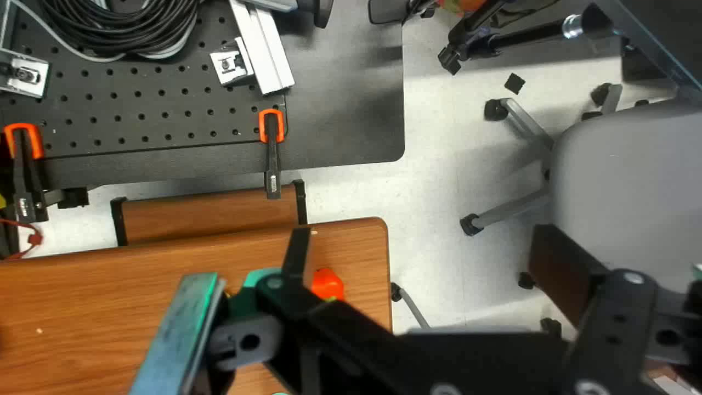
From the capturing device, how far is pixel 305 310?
0.10 m

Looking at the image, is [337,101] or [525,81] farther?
[525,81]

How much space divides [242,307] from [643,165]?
0.91 metres

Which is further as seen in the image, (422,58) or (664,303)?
(422,58)

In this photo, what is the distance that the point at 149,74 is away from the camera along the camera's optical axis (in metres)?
0.45

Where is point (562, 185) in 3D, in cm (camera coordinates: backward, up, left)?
(-78.9, 2.8, -41.1)

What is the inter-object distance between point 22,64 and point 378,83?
0.38m

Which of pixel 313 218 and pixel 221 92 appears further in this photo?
pixel 313 218

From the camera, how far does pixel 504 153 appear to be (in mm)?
1300

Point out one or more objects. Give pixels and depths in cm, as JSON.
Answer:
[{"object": "grey chair", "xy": [630, 164], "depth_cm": 78.4}]

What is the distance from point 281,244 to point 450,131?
2.977 ft

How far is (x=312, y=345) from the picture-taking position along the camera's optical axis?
9.2cm

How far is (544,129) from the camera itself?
1.31 m

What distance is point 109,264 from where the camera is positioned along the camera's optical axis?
17.53 inches

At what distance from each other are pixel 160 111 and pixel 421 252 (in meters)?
0.99

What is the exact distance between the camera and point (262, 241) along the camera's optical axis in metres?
0.47

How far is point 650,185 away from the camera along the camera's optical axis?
2.627ft

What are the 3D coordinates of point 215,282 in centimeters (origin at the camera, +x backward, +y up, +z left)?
(-11.3, -2.3, 3.8)
